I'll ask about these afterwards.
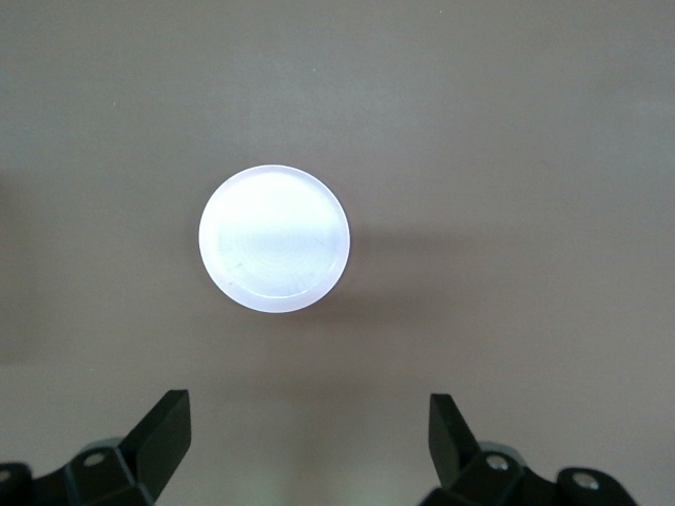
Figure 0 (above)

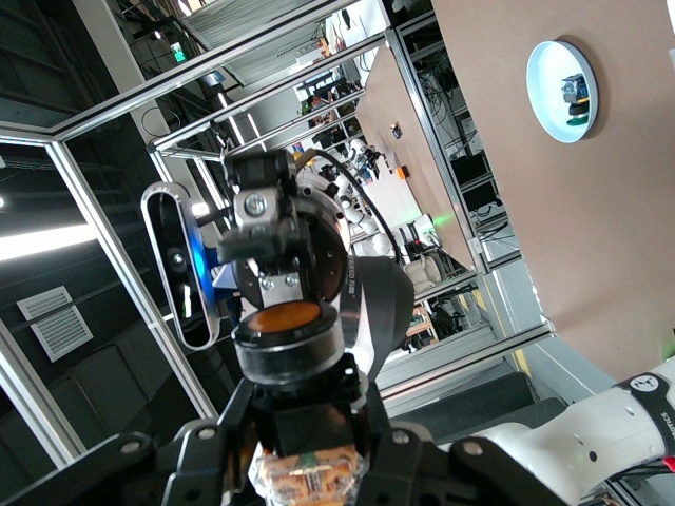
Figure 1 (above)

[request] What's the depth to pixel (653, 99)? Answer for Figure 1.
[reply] Depth: 56.0 cm.
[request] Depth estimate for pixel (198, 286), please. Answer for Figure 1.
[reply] Approximately 26.3 cm.
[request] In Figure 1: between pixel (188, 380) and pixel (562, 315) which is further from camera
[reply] Pixel (188, 380) is deeper.
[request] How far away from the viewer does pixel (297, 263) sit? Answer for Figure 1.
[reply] It's about 17.3 cm away.
